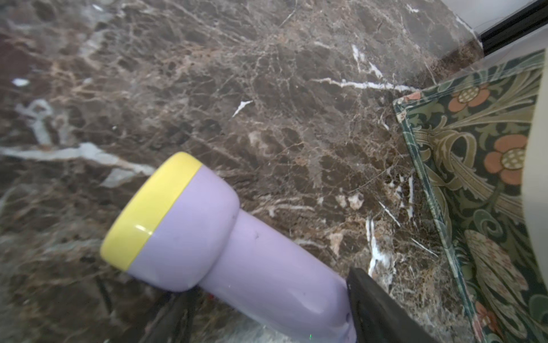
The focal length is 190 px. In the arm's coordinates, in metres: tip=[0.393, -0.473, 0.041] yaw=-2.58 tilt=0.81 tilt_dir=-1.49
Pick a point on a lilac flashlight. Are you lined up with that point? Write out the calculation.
Lilac flashlight: at (237, 252)
Spot straight below the gripper: (271, 279)
Offset right in the image ≈ -0.023 m
Offset up in the image ≈ 0.016 m
Image right, in the arm's axes = (cos(yaw), sin(yaw)) = (cos(-2.58), sin(-2.58)) = (-0.846, -0.533)
Image up, in the arm's axes = (-sin(yaw), cos(yaw)) = (0.533, -0.846)
Move = offset right * image right + offset up * image up = -0.023 * (-0.846, -0.533) + 0.016 * (0.533, -0.846) = (0.028, -0.001) m
Target = tip + move = (0.393, -0.473) + (0.028, -0.001) = (0.421, -0.474) m
Length of the move = sqrt(0.028^2 + (-0.001)^2) = 0.028 m
Lined up (within 0.02 m)? 0.028 >= 0.02, so no
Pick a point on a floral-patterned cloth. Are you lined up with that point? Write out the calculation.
Floral-patterned cloth: at (474, 148)
Spot straight below the gripper: (271, 279)
Offset right in the image ≈ 0.164 m
Offset up in the image ≈ 0.078 m
Image right, in the arm's axes = (cos(yaw), sin(yaw)) = (cos(-2.58), sin(-2.58)) = (-0.846, -0.533)
Image up, in the arm's axes = (-sin(yaw), cos(yaw)) = (0.533, -0.846)
Move = offset right * image right + offset up * image up = 0.164 * (-0.846, -0.533) + 0.078 * (0.533, -0.846) = (-0.097, -0.153) m
Target = tip + move = (0.393, -0.473) + (-0.097, -0.153) = (0.296, -0.626) m
Length of the move = sqrt((-0.097)^2 + (-0.153)^2) = 0.181 m
Lined up (within 0.02 m)? 0.181 >= 0.02, so no
